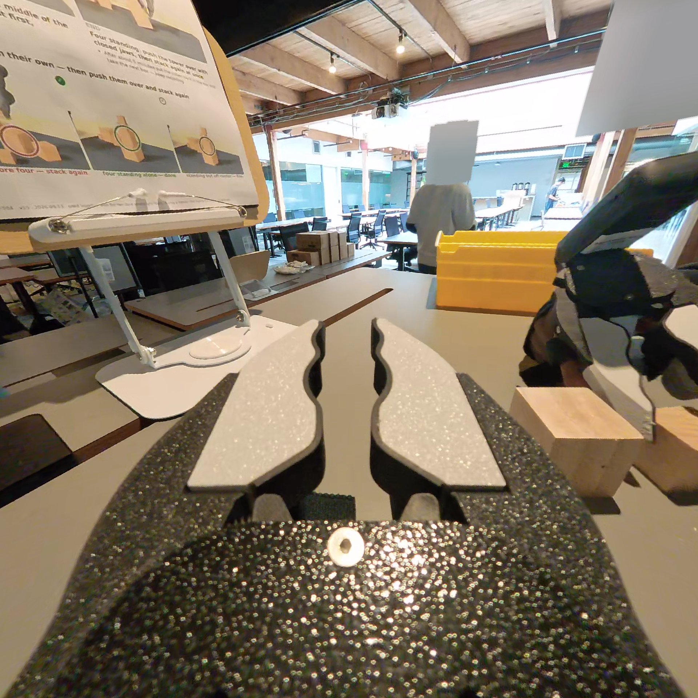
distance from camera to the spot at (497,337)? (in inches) Around 15.7 in
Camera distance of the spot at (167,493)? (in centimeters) Around 6.1 cm
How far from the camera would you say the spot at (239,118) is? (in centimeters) Around 40.1 cm
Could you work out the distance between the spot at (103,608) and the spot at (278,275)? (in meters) Around 2.571 m
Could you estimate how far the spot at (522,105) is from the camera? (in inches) Around 194.3 in
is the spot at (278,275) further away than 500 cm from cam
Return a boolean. False
